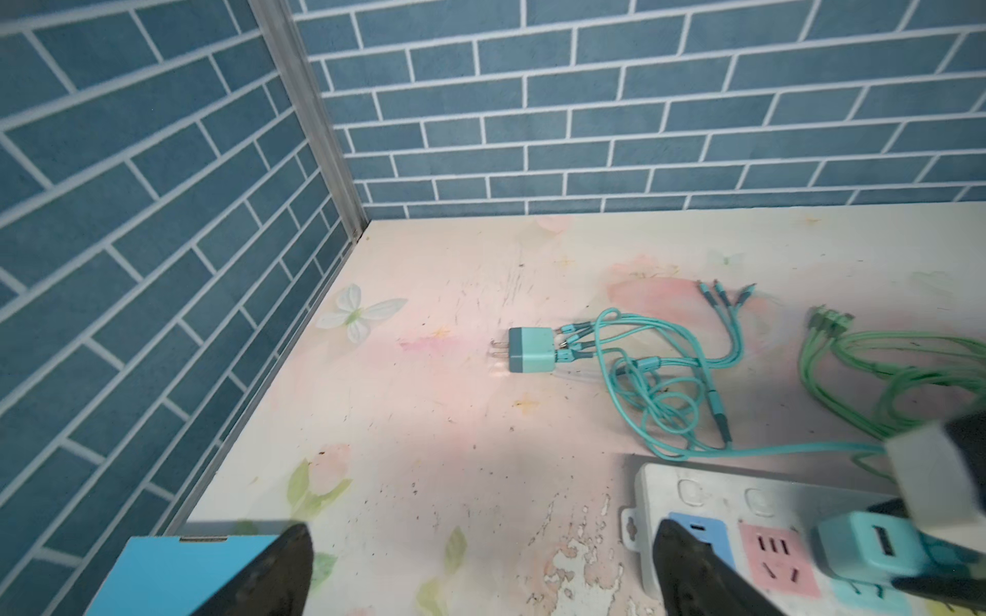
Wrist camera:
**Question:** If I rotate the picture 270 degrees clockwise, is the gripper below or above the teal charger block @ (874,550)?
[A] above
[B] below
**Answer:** [B] below

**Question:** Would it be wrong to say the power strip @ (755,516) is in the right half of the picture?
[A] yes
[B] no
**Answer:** [B] no

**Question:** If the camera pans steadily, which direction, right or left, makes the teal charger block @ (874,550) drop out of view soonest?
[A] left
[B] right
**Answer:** [A] left

